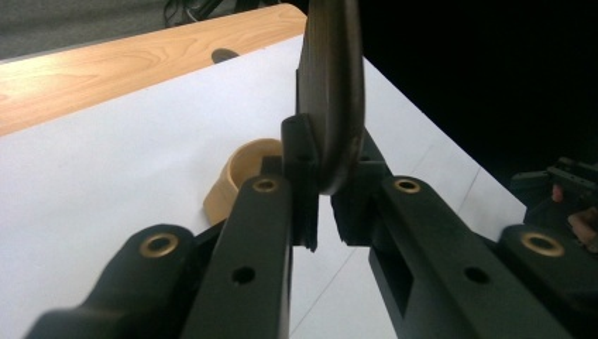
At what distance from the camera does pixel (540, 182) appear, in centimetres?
41.2 cm
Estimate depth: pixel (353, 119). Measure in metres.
0.070 m
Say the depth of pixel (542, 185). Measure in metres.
0.413 m
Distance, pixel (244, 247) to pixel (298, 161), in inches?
1.3 in
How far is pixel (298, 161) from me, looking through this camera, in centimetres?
8.7 cm
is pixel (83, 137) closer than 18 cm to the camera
no
